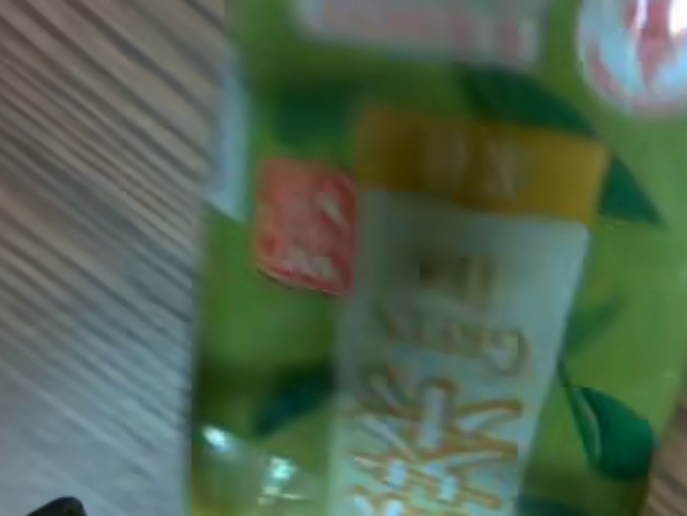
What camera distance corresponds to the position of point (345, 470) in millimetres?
84

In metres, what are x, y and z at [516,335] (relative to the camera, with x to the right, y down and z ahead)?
(0.020, 0.009, 0.076)

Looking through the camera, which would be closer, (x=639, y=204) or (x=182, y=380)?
(x=639, y=204)

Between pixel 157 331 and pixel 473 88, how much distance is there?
78 mm

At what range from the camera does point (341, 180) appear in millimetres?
75

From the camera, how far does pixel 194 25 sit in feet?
0.355

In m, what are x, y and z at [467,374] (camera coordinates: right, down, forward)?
(0.015, 0.014, 0.078)

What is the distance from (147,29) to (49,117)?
23mm

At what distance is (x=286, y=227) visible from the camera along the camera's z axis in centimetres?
7.7

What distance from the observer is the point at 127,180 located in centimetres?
11.7

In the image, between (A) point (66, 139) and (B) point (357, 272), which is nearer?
(B) point (357, 272)

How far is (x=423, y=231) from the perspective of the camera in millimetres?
75

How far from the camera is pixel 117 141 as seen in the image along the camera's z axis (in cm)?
11.5

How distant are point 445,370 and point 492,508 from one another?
0.020m

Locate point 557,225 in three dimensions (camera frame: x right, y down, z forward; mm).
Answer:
(24, -4, 72)

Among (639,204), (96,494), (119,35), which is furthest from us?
(96,494)

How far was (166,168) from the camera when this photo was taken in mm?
115

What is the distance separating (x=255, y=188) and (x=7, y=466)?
3.84 inches

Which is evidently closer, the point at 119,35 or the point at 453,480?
the point at 453,480

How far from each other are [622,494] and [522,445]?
0.049 feet

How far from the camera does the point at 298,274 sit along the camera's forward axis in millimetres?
78

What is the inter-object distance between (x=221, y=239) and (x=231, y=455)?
29 mm

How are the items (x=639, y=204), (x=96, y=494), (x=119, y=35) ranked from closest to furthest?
(x=639, y=204)
(x=119, y=35)
(x=96, y=494)
